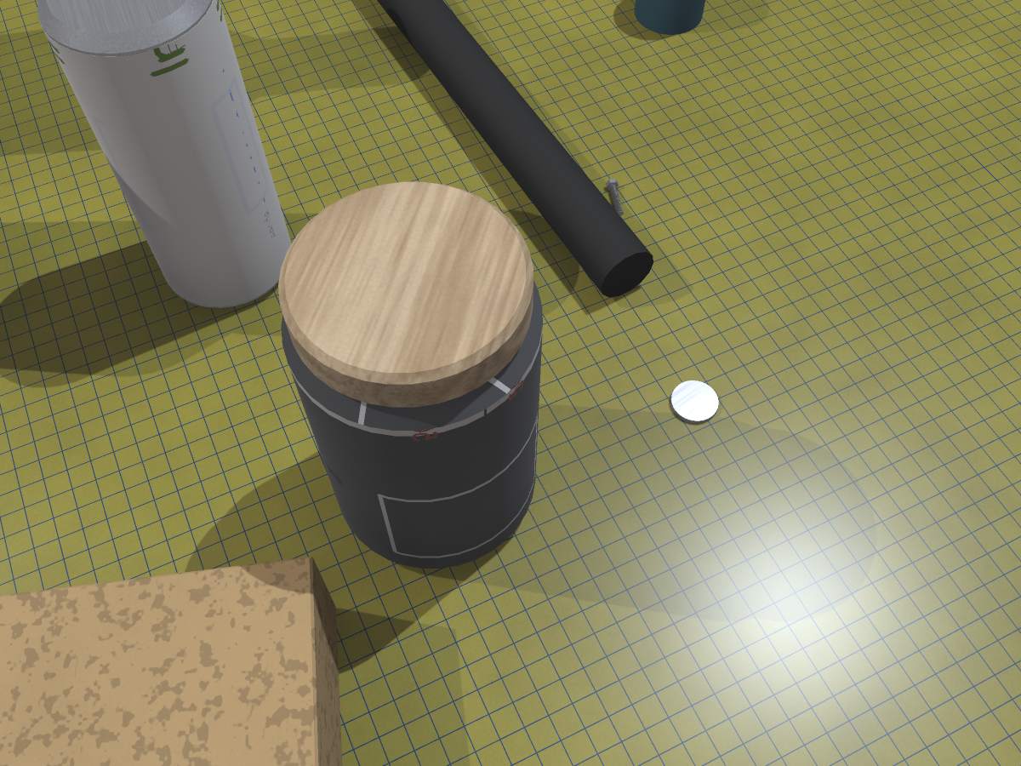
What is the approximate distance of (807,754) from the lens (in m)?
0.31

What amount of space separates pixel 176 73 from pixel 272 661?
7.00 inches

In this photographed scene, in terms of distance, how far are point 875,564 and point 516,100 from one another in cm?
24.0

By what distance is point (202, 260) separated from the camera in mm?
366

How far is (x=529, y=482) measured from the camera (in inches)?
12.88

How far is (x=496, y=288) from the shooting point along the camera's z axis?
0.25 meters

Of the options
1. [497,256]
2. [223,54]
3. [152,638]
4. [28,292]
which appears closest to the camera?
[497,256]

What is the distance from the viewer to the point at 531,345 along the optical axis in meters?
0.26

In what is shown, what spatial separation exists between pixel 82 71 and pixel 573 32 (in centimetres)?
26.3

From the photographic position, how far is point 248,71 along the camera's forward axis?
0.47m

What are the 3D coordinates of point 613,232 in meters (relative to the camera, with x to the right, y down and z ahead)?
(0.040, -0.059, 0.385)

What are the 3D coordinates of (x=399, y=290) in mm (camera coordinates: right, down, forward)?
(-28, -23, 248)

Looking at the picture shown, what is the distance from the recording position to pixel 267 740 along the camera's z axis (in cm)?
26.4

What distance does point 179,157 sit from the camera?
32.3 centimetres

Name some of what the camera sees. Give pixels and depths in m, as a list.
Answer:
- can (177, 139): 0.317 m
- bolt (614, 193): 0.425 m

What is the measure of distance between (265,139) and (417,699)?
264 mm

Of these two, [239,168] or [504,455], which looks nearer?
[504,455]

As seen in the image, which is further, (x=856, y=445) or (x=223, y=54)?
(x=856, y=445)
